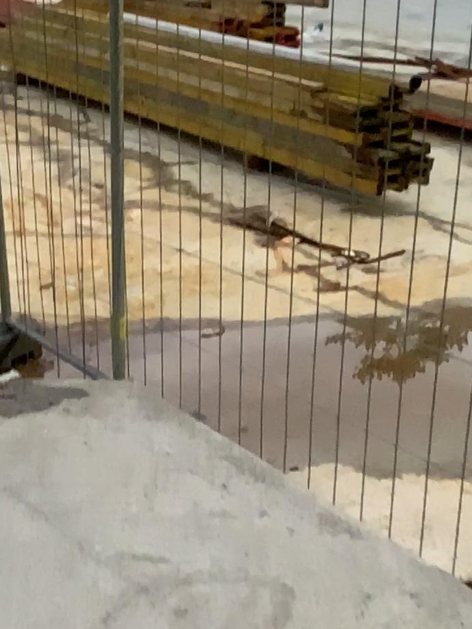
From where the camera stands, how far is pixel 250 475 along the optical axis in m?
3.07

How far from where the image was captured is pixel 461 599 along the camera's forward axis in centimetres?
244

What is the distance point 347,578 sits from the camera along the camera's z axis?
253cm

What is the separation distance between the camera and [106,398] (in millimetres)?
3609

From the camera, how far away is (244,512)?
2.86 m

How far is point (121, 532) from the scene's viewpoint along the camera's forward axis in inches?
108
